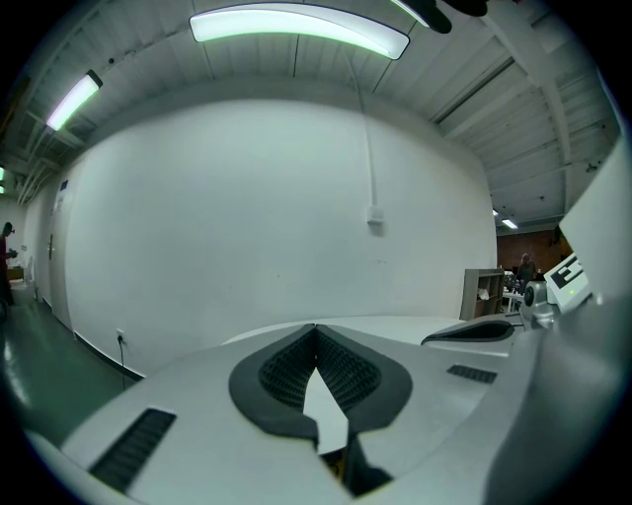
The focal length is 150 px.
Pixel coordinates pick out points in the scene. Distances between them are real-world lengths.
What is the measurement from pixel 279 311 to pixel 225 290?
0.959 feet

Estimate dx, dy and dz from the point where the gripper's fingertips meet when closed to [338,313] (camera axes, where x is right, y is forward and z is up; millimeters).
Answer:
(107, 644, -269)

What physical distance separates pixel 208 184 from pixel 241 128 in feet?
1.40

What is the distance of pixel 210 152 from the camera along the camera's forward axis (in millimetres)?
677

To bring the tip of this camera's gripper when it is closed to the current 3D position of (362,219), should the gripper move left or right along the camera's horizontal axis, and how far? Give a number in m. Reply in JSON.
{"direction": "right", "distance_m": 0.254}

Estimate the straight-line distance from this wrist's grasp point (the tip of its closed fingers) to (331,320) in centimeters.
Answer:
67.8

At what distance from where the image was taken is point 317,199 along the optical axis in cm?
77.1

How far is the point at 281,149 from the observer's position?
2.471 ft

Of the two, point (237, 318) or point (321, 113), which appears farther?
point (321, 113)

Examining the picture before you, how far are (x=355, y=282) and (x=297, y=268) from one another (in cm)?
32.1

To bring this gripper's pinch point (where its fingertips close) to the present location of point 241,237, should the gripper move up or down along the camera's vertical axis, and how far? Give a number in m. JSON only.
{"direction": "up", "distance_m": 0.130}

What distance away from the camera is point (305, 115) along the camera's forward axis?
794mm

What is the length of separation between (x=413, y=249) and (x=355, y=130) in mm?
902

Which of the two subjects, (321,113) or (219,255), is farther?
(321,113)

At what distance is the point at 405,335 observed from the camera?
53.6 cm

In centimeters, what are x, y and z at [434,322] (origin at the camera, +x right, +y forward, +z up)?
(65.5, 65.4, -38.6)

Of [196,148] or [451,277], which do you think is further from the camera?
[451,277]

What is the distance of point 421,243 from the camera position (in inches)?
34.77

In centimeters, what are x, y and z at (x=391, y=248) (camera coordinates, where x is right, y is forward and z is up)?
(44.7, 83.4, 2.7)

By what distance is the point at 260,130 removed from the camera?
0.74 m

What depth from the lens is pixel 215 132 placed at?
2.246 feet

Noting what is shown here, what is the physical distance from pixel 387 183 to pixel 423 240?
0.45 metres

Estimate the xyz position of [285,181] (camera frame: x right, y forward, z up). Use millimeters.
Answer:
(-165, 747, 380)

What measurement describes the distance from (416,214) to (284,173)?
0.88 metres

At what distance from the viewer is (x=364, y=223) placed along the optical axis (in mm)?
812
